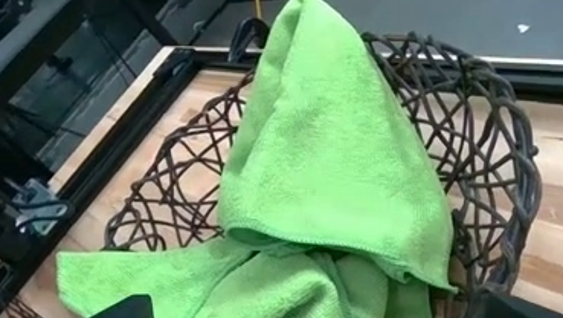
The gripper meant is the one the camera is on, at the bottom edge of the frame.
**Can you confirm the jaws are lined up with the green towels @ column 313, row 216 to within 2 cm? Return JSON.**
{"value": false}

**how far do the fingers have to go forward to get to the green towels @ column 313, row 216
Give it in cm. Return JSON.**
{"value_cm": 17.4}

